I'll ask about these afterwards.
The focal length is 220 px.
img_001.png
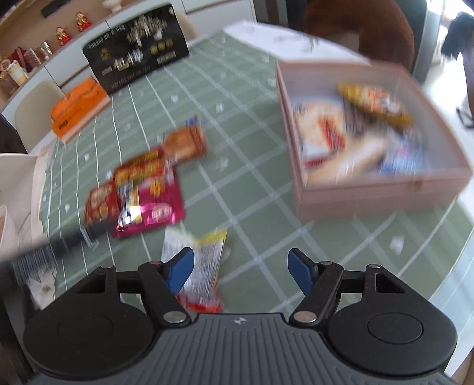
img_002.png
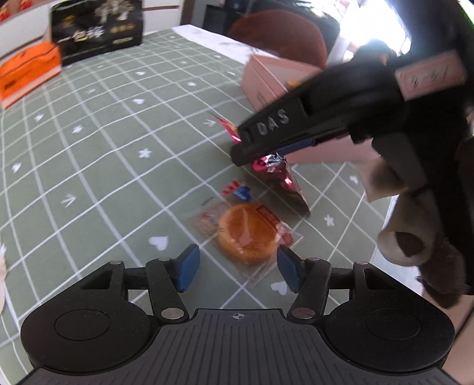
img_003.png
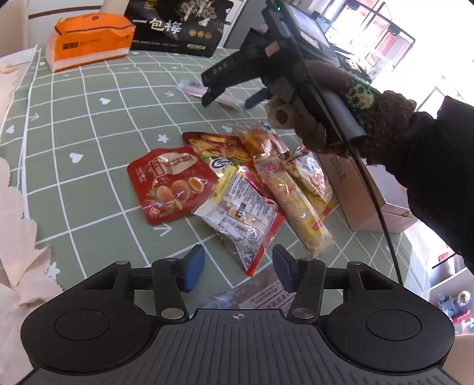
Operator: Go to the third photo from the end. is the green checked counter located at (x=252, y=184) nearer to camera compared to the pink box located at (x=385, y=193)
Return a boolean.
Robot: False
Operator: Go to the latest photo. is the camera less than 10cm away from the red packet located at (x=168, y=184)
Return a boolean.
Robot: False
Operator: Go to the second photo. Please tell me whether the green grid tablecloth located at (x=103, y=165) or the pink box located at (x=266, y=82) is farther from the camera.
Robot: pink box
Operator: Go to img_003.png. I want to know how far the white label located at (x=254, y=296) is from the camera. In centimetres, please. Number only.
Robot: 17.3
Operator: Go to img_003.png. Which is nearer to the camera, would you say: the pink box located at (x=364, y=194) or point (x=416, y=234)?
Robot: pink box located at (x=364, y=194)
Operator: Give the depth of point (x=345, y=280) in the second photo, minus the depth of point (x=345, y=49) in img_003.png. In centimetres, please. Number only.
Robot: -163.4
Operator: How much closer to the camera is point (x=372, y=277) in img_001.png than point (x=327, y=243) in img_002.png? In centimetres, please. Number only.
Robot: 14.1
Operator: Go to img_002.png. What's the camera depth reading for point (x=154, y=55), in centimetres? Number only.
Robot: 38.5
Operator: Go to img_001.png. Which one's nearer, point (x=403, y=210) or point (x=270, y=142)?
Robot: point (x=403, y=210)
